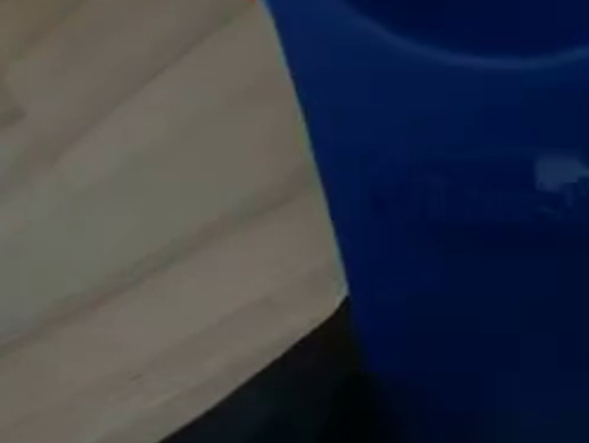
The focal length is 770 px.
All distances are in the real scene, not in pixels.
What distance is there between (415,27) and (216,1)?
0.089 meters

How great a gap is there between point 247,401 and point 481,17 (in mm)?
40

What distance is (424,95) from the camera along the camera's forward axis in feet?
0.222

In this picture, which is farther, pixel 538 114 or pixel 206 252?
pixel 206 252

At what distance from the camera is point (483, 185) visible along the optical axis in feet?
0.221

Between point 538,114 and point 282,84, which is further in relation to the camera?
point 282,84

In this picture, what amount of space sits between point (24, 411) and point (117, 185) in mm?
57

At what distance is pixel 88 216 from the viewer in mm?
168

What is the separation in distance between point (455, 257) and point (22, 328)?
131 mm

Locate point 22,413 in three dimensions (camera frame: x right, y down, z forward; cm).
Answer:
(-5.8, 4.2, 18.4)

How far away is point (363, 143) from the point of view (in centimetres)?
7.2

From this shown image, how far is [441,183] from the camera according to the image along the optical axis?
0.228ft

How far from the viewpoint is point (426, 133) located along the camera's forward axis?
6.9 cm

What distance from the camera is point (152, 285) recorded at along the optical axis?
0.547 feet

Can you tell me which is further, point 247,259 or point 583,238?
point 247,259

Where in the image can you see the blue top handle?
(545, 311)

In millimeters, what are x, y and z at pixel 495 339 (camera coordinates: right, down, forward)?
(20, 12, 74)

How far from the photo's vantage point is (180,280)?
164mm
